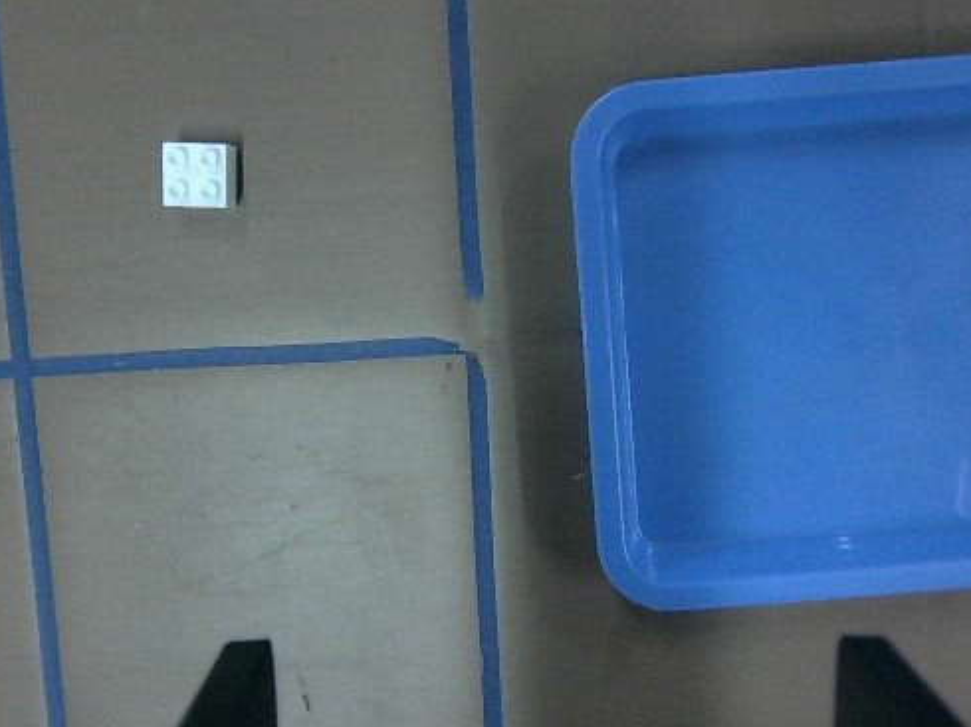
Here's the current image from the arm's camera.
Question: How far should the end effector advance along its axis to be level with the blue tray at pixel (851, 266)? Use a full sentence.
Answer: Depth-wise, along the approach, the blue tray at pixel (851, 266) lies in front of the fingers by 0.329m.

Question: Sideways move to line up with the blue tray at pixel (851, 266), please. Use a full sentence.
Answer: I need to move sideways to line up with the blue tray at pixel (851, 266), and the move is 0.174m to the right.

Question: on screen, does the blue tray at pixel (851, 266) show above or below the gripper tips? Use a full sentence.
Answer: The blue tray at pixel (851, 266) appears above the gripper tips in the image.

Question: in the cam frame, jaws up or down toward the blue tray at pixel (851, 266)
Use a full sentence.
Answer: Seen from the hand camera, aiming at the blue tray at pixel (851, 266) calls for a shift up.

